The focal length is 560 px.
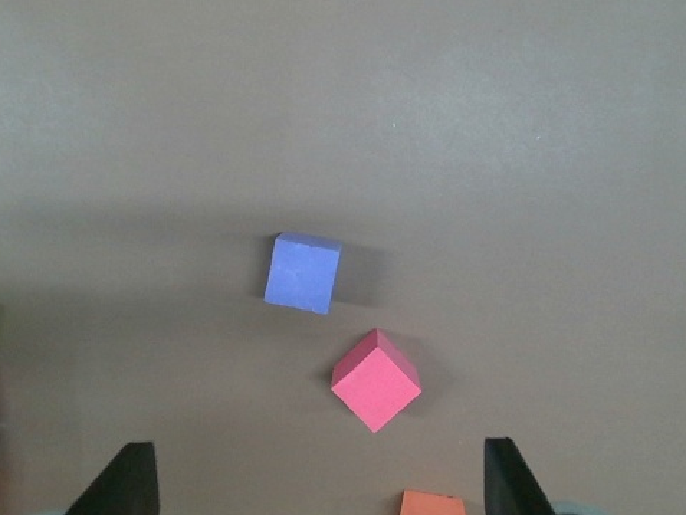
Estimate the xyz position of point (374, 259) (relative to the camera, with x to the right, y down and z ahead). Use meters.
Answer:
(0.031, 0.002, 0.546)

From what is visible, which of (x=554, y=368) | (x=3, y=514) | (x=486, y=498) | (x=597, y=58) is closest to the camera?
(x=486, y=498)

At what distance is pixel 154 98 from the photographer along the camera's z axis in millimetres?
532

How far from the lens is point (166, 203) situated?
0.549m

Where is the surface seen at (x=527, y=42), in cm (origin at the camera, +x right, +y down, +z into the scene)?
(17.0, -19.8, 50.2)

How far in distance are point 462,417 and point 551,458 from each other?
4.04 inches

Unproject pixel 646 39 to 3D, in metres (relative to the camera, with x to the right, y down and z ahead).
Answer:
(0.279, -0.200, 0.495)

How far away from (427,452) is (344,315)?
6.65 inches

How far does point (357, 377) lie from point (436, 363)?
0.098 meters

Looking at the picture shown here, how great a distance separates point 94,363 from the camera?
0.582 m

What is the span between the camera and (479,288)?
0.544m

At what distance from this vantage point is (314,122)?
527mm

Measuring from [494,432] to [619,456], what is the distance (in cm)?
13.2

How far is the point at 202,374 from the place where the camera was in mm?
577

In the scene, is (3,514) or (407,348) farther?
(3,514)

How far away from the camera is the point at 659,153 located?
51.2 centimetres

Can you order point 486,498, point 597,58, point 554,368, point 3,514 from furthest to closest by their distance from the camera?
point 3,514 → point 554,368 → point 597,58 → point 486,498

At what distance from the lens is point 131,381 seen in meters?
0.583

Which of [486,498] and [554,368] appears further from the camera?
[554,368]

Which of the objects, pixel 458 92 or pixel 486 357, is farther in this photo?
pixel 486 357

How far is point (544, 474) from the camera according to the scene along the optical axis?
574 mm

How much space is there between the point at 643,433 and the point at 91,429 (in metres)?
0.573

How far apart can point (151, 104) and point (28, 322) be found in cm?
26.0
